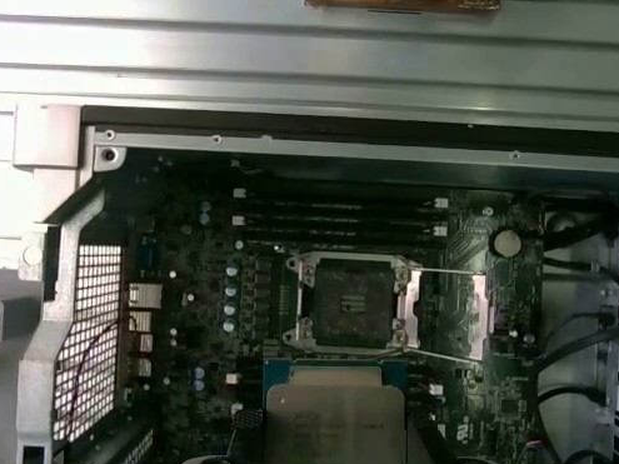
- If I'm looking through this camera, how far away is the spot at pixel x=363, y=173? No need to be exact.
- The depth is 31 cm.
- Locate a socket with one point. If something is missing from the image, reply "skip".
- x=348, y=300
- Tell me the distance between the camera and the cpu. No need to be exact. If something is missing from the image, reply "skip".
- About 15 cm from the camera.
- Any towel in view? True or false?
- False.
